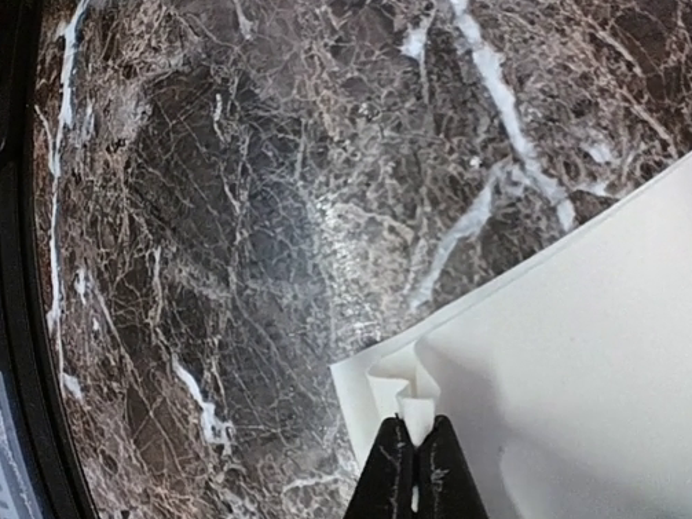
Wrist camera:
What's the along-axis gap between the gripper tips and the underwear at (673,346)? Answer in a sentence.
The underwear at (673,346) lies ahead of the gripper tips, along the gripper axis, by 0.6 cm.

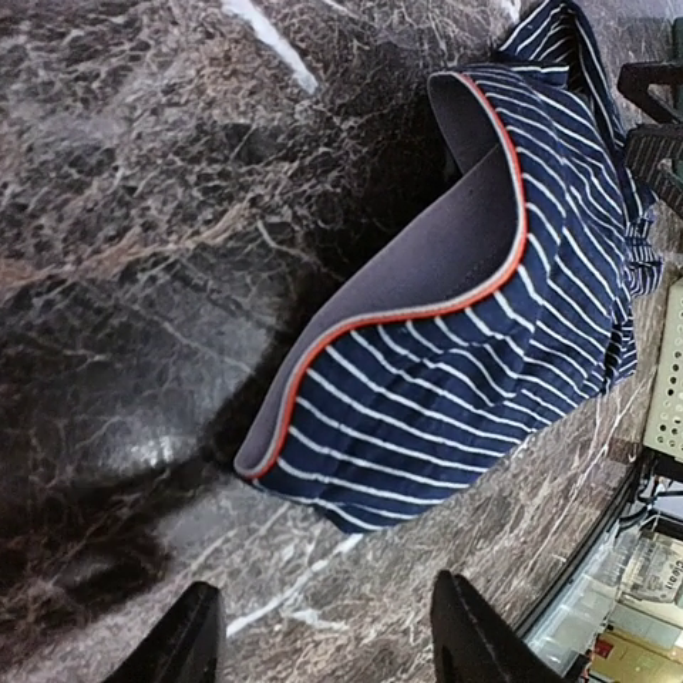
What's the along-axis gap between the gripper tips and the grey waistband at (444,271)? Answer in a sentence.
The grey waistband at (444,271) lies ahead of the gripper tips, along the gripper axis, by 2.7 cm.

